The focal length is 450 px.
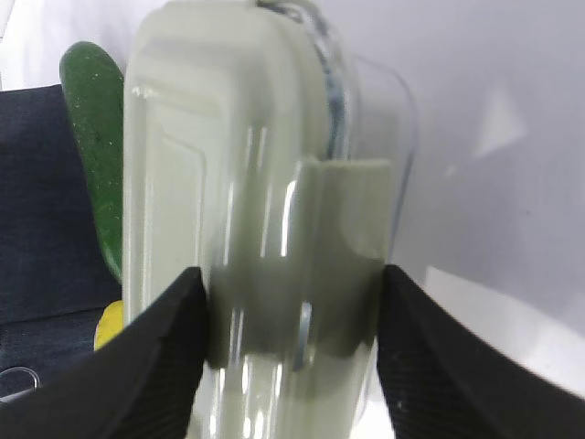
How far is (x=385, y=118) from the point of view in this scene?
0.459 feet

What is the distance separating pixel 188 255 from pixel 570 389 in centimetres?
10.2

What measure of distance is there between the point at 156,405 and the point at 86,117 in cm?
23.8

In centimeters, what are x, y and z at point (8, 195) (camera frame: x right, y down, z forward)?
(-19.8, -0.5, 31.4)

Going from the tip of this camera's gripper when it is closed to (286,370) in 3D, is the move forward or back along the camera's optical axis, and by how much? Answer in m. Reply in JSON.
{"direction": "back", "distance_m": 0.021}

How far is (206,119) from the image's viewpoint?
0.11 m

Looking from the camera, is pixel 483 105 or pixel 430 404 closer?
pixel 430 404

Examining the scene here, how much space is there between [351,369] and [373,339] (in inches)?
0.42

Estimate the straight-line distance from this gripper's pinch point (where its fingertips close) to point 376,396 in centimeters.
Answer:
6.2

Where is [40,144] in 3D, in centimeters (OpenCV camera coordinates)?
(-19.2, -4.5, 34.2)

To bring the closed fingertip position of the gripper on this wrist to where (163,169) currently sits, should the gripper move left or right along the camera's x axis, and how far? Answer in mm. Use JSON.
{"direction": "left", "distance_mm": 38}

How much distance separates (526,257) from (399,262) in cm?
3.9

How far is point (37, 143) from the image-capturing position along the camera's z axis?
34.1 cm

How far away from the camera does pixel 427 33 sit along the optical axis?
0.413 ft

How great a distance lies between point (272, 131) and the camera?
9.4cm

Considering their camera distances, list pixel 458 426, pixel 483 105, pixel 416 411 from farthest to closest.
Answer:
1. pixel 483 105
2. pixel 416 411
3. pixel 458 426

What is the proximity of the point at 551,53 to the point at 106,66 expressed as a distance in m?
0.27

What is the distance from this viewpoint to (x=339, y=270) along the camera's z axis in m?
0.10

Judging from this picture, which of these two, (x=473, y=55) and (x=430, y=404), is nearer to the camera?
(x=430, y=404)

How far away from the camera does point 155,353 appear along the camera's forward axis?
0.08m

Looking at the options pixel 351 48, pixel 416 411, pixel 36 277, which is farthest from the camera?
pixel 36 277

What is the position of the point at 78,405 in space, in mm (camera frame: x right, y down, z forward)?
(-30, 28, 64)

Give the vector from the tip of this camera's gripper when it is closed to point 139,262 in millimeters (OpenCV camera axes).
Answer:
(-53, -5, 35)

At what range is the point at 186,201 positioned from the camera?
0.12m

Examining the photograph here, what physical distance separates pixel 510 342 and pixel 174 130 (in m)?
0.11

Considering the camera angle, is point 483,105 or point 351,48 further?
point 351,48

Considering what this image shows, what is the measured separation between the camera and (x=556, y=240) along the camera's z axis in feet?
0.35
